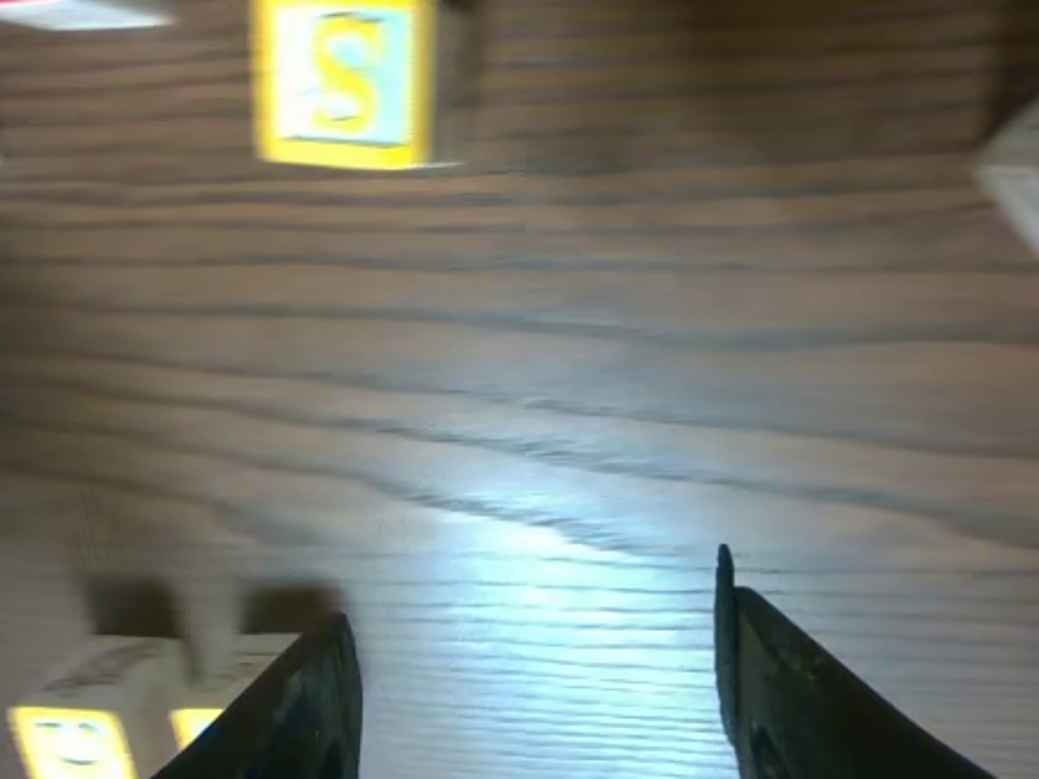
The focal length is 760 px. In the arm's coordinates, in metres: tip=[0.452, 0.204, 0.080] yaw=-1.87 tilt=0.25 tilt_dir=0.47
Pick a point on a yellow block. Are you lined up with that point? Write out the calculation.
Yellow block: at (347, 33)
Spot straight below the gripper: (584, 448)
Error right in the picture ≈ -0.039 m
Error up in the picture ≈ 0.084 m
Picture right, in the arm's axes = (cos(yaw), sin(yaw)) = (cos(-1.87), sin(-1.87)) = (-0.295, -0.956)
Picture up, in the arm's axes = (-sin(yaw), cos(yaw)) = (0.956, -0.295)
Move = error right × picture right + error up × picture up = -0.039 × (-0.295, -0.956) + 0.084 × (0.956, -0.295) = (0.092, 0.013) m
Target = tip + move = (0.452, 0.204) + (0.092, 0.013) = (0.544, 0.217) m
Length of the move = √(0.092² + 0.013²) = 0.093 m
Lined up (within 0.02 m)? 0.093 ≥ 0.02, so no
